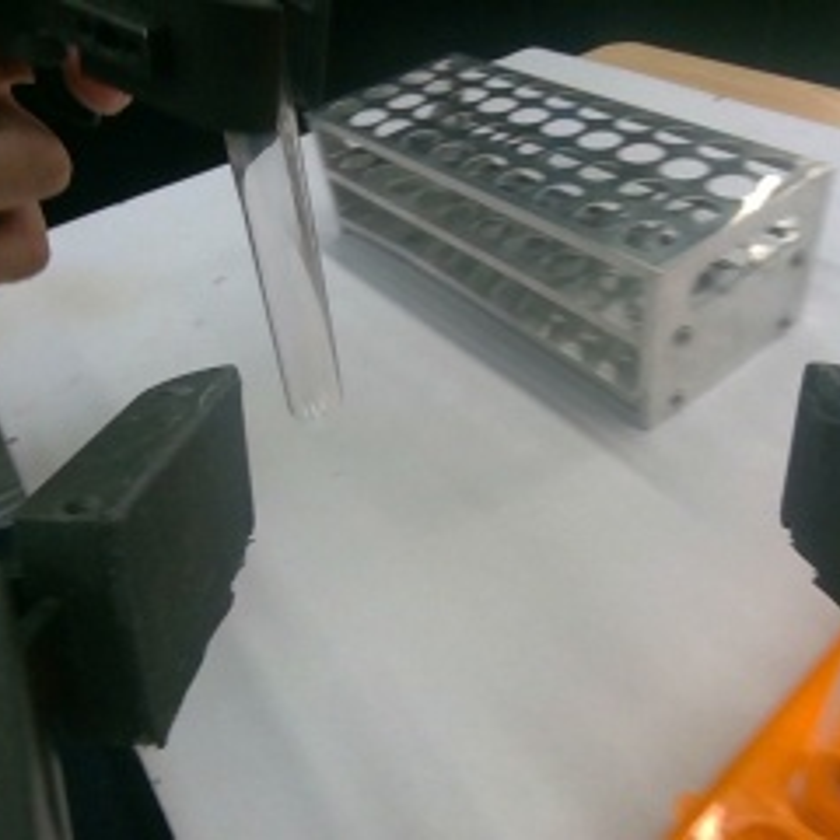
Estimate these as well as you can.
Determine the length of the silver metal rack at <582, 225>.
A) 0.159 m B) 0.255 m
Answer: B)
